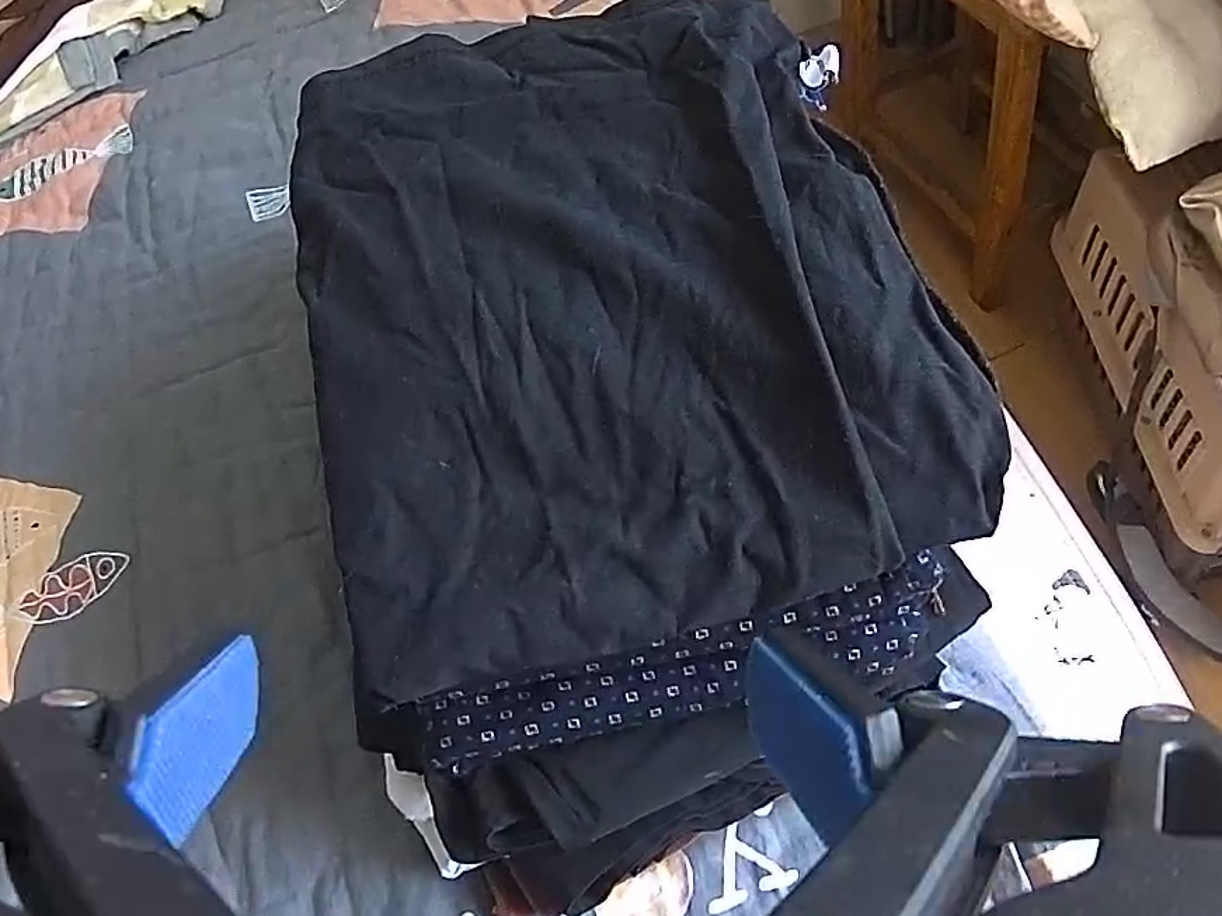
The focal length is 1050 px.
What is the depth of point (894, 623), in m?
0.431
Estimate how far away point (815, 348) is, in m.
0.395
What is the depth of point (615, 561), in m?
0.394
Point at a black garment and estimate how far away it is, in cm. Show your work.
Location: (641, 372)
Endpoints: (318, 414), (892, 228)
Size in the image = sqrt((892 - 318)^2 + (414 - 228)^2) = 603 px
True size: about 26.3 cm
Distance = focal length * true size / size in the image = 1050 * 26.3 / 603 = 45.8 cm
